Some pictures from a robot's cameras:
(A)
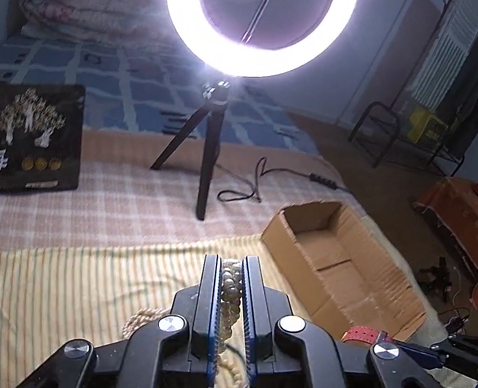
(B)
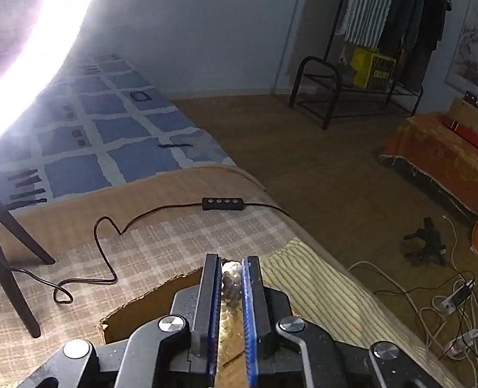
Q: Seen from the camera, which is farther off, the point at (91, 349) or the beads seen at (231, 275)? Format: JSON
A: {"result": "beads seen at (231, 275)"}
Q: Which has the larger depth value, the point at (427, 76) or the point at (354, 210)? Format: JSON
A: {"result": "point at (427, 76)"}
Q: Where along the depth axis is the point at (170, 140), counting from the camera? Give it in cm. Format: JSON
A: {"result_cm": 68.8}
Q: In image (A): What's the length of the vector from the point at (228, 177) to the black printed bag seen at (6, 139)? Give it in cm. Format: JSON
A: {"result_cm": 39.0}
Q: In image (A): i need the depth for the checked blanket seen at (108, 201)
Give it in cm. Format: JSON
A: {"result_cm": 41.1}
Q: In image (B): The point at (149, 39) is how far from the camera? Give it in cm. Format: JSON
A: {"result_cm": 139.8}
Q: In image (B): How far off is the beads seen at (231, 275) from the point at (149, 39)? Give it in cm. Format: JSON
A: {"result_cm": 159.3}
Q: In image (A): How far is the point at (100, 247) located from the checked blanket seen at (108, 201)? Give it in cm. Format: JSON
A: {"result_cm": 8.4}
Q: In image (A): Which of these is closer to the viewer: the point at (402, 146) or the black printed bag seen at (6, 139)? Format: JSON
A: {"result": "black printed bag seen at (6, 139)"}
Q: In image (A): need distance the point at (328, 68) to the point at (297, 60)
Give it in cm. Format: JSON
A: {"result_cm": 175.7}
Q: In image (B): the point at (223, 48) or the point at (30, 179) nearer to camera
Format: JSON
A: {"result": "point at (30, 179)"}
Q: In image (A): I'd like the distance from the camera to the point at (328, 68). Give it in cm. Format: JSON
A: {"result_cm": 193.1}
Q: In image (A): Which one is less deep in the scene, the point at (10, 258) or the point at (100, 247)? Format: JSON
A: {"result": "point at (10, 258)"}
